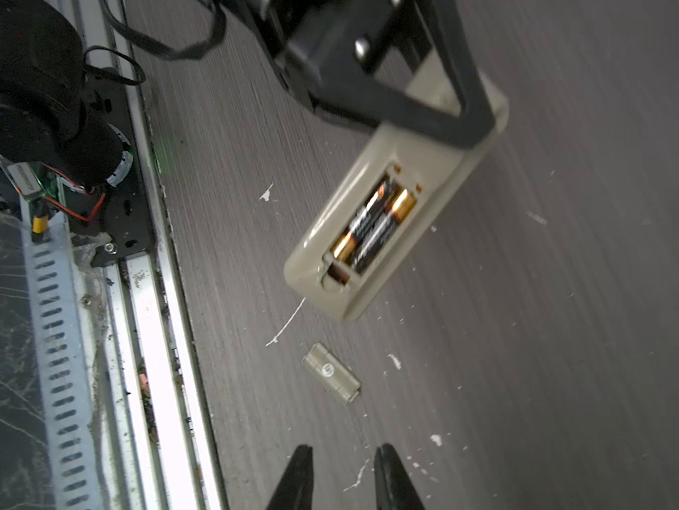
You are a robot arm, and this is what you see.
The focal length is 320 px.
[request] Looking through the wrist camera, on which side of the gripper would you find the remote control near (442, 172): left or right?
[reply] right
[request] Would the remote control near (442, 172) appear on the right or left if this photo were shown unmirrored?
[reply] right
